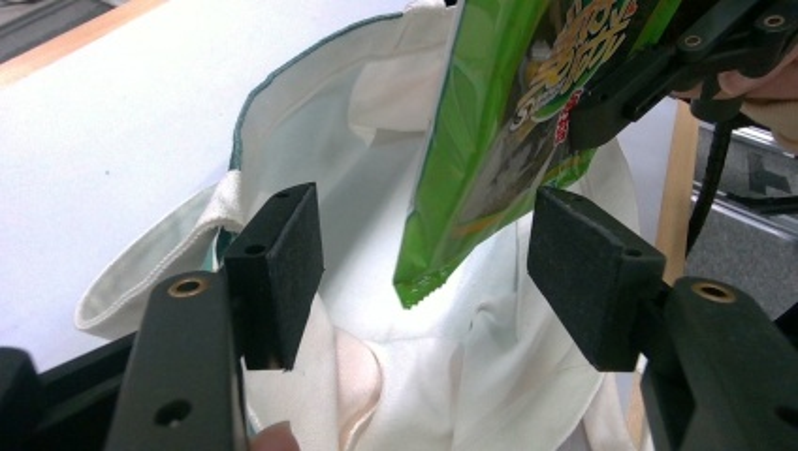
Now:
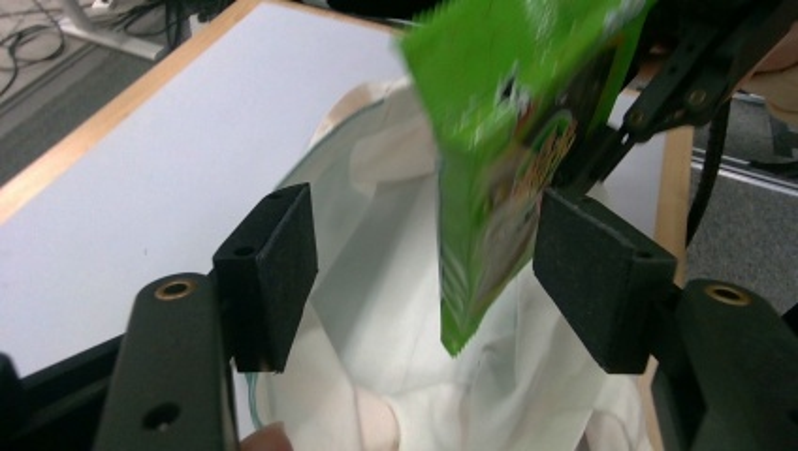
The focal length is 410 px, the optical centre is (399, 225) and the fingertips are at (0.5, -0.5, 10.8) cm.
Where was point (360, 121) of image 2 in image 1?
[373, 32]
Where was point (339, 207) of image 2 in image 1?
[333, 140]
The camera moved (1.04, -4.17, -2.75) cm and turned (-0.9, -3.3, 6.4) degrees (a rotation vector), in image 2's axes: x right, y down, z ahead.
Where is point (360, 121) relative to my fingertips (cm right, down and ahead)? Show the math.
Match in image 1: (373, 32)
Lens distortion: small
Without the rotation = (373, 32) rotated by (0.9, 3.3, -6.4) degrees = (375, 28)
Parallax in y = 28 - 121 = -93 px
Pixels from centre = 28 - 225 = -197 px
Depth = (focal length × move down - pixels from centre × move ahead) / parallax = (410 × (-4.17) - (-197) × (-2.75)) / (-93) = (-1709.7 - 541.75) / (-93) = -2251.45 / (-93) = 24.2 cm
Right of the camera = (x - centre x) × depth / focal length = (360 - 399) × 24.2 / 410 = -2.3 cm
Down from the camera = (y - centre y) × depth / focal length = (121 - 225) × 24.2 / 410 = -6.1 cm
From the fingertips = (right, down, depth) - fingertips = (-2.3, -6.1, 24.2) - (0.5, -0.5, 10.8) = (-2.8, -5.6, 13.4) cm
Between the fingers? no
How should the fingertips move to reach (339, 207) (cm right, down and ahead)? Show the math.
Match in image 1: (333, 140)
Lens distortion: small
Without the rotation = (333, 140) rotated by (0.9, 3.3, -6.4) degrees = (347, 141)
Parallax in y = 141 - 207 = -66 px
Pixels from centre = 141 - 225 = -84 px
Depth = (focal length × move down - pixels from centre × move ahead) / parallax = (410 × (-4.17) - (-84) × (-2.75)) / (-66) = (-1709.7 - 231) / (-66) = -1940.7 / (-66) = 29.4 cm
Right of the camera = (x - centre x) × depth / focal length = (339 - 399) × 29.4 / 410 = -4.3 cm
Down from the camera = (y - centre y) × depth / focal length = (207 - 225) × 29.4 / 410 = -1.3 cm
From the fingertips = (right, down, depth) - fingertips = (-4.3, -1.3, 29.4) - (0.5, -0.5, 10.8) = (-4.8, -0.8, 18.6) cm
Between the fingers? no
